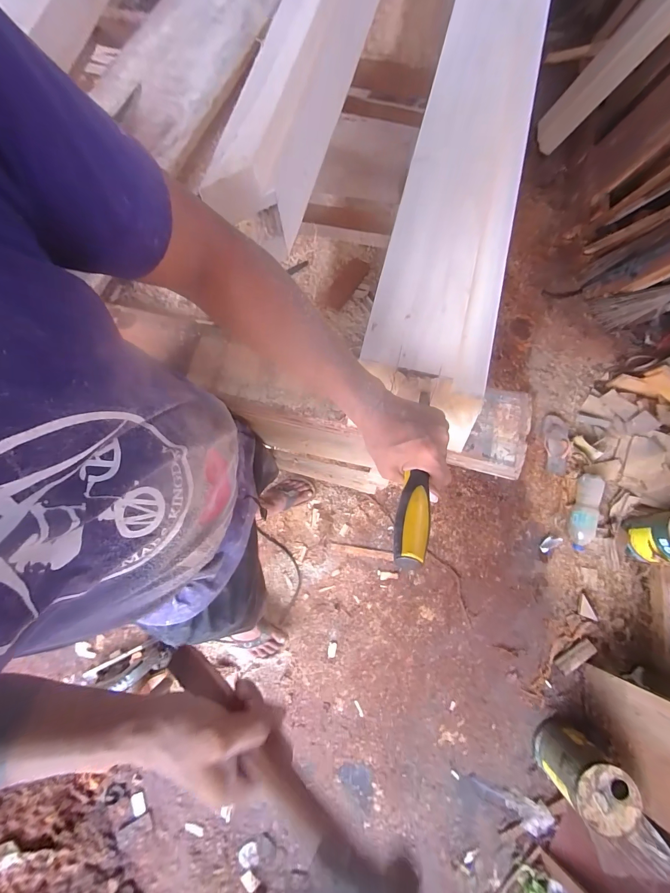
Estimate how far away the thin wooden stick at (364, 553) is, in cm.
122.1
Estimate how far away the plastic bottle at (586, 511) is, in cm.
123.5
